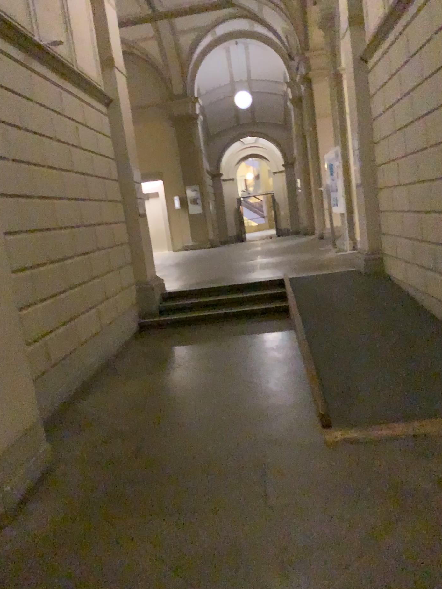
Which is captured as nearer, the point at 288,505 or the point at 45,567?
the point at 45,567

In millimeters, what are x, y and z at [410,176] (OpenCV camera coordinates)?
(1820, -1133, 4840)

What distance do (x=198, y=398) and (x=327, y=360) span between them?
1.09 meters

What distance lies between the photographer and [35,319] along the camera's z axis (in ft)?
13.0

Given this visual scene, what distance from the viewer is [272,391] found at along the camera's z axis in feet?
12.8

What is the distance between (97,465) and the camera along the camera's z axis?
3.06 m

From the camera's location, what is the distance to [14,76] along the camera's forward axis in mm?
3962

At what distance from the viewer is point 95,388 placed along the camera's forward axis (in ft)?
14.8

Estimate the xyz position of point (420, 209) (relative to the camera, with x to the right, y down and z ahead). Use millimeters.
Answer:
(1865, -792, 4726)

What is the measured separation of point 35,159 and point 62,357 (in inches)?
65.7

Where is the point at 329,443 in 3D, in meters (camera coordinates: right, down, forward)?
(0.63, 0.87, 2.96)

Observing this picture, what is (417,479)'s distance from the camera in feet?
8.17

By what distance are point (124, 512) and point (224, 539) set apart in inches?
22.8

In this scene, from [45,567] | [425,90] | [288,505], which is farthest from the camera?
[425,90]

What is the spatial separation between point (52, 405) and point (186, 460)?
146 centimetres

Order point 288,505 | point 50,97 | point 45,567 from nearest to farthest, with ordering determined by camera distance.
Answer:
point 45,567 < point 288,505 < point 50,97

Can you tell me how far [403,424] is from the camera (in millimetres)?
3039

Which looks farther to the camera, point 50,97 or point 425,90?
point 50,97

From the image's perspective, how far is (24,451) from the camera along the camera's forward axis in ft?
9.16

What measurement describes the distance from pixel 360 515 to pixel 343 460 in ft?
1.68

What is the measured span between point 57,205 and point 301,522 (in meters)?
3.46

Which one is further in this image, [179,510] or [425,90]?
[425,90]

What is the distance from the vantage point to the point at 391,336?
4399 millimetres
